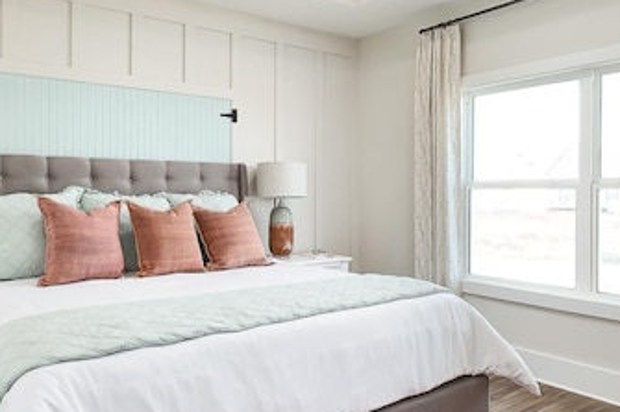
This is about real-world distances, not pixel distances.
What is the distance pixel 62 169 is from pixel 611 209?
350 cm

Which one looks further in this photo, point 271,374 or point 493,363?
point 493,363

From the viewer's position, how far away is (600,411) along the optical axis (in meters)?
3.35

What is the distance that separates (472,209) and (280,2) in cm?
221

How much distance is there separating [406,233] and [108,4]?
2954 millimetres

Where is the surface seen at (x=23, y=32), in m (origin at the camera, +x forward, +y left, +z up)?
(3.28, 1.81, 1.09)

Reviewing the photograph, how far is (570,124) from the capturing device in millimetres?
3846

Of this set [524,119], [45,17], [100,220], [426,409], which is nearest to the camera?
[426,409]

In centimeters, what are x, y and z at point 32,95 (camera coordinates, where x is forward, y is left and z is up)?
(330, 176, 70)

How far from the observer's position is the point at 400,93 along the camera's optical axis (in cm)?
481

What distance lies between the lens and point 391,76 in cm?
489

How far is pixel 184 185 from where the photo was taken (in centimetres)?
387

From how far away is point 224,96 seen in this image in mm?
4246

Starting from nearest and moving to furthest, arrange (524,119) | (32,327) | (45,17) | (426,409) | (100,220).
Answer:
1. (32,327)
2. (426,409)
3. (100,220)
4. (45,17)
5. (524,119)

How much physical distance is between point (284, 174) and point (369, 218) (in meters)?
1.24

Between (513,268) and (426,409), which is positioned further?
(513,268)

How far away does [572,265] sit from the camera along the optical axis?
3.83 meters

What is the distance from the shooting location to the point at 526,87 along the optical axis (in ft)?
13.4

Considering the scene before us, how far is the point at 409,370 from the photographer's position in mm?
2205

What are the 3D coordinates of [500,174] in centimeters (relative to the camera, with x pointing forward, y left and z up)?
(426, -142, 24)

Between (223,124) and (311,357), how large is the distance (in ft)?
8.86

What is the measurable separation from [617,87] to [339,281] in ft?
7.66
